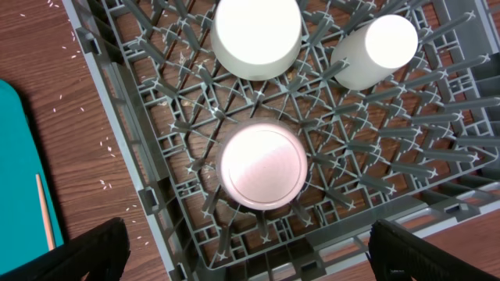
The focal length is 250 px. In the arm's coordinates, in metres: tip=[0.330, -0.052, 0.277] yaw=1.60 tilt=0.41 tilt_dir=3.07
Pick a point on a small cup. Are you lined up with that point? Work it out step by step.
Small cup: at (255, 34)
Where the gripper would land: (240, 166)
Gap right in the image: about 0.015 m
Gap up in the image: about 0.147 m
Image right, in the arm's axes = (cos(yaw), sin(yaw)) = (cos(1.60), sin(1.60)) = (-0.029, 1.000)
Image up, in the arm's axes = (-sin(yaw), cos(yaw)) = (-1.000, -0.029)
Move = gap right * image right + gap up * image up = 0.015 * (-0.029, 1.000) + 0.147 * (-1.000, -0.029) = (-0.147, 0.011) m
Target = tip + move = (0.330, -0.052) + (-0.147, 0.011) = (0.183, -0.041) m
Length of the move = sqrt((-0.147)^2 + 0.011^2) = 0.147 m
Lined up (within 0.02 m)? 0.147 >= 0.02, so no
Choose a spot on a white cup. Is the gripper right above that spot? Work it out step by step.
White cup: at (377, 48)
Where the gripper would land: (240, 166)
Gap right in the image: about 0.140 m
Gap up in the image: about 0.127 m
Image right, in the arm's axes = (cos(yaw), sin(yaw)) = (cos(1.60), sin(1.60)) = (-0.029, 1.000)
Image up, in the arm's axes = (-sin(yaw), cos(yaw)) = (-1.000, -0.029)
Move = gap right * image right + gap up * image up = 0.140 * (-0.029, 1.000) + 0.127 * (-1.000, -0.029) = (-0.131, 0.136) m
Target = tip + move = (0.330, -0.052) + (-0.131, 0.136) = (0.199, 0.084) m
Length of the move = sqrt((-0.131)^2 + 0.136^2) = 0.189 m
Lined up (within 0.02 m)? 0.189 >= 0.02, so no
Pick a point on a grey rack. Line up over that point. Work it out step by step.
Grey rack: at (400, 140)
Where the gripper would land: (240, 166)
Gap right in the image: about 0.236 m
Gap up in the image: about 0.029 m
Image right, in the arm's axes = (cos(yaw), sin(yaw)) = (cos(1.60), sin(1.60)) = (-0.029, 1.000)
Image up, in the arm's axes = (-sin(yaw), cos(yaw)) = (-1.000, -0.029)
Move = gap right * image right + gap up * image up = 0.236 * (-0.029, 1.000) + 0.029 * (-1.000, -0.029) = (-0.036, 0.235) m
Target = tip + move = (0.330, -0.052) + (-0.036, 0.235) = (0.294, 0.183) m
Length of the move = sqrt((-0.036)^2 + 0.235^2) = 0.238 m
Lined up before moving (within 0.02 m)? 0.238 >= 0.02, so no
